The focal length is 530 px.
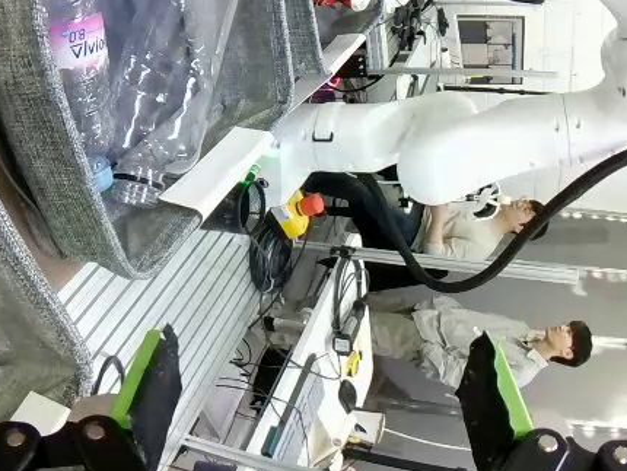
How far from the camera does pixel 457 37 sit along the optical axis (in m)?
2.511

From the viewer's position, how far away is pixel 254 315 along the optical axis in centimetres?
101.9

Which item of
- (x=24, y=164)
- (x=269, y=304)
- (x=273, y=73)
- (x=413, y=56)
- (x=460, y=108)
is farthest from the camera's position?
(x=413, y=56)

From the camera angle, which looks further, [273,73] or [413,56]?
[413,56]

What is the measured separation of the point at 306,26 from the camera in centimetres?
52.9

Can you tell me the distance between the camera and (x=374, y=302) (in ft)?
9.477

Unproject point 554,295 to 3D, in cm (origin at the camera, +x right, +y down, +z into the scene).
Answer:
(159.6, 40.1, 323.9)

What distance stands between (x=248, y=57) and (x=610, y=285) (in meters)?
3.478

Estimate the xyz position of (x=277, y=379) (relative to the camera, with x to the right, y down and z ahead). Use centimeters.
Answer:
(-6.3, 26.4, 93.9)

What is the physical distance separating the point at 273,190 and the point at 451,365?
6.455ft

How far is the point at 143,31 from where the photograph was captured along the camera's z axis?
413 millimetres

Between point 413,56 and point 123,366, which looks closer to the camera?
point 123,366

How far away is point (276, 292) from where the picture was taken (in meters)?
1.063

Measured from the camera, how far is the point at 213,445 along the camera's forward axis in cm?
81.1

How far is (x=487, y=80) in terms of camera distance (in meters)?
2.734

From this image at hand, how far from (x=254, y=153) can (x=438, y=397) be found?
104.41 inches

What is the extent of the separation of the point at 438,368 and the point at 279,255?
1823 mm

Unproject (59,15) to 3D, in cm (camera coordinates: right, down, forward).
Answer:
(-17.7, -15.4, 31.8)

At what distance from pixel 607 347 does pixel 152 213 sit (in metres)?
3.292

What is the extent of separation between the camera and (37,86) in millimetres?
245

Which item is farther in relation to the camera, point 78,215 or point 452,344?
point 452,344

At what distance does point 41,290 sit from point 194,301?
1.903ft

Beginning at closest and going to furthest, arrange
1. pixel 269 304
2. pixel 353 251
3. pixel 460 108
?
pixel 460 108
pixel 269 304
pixel 353 251
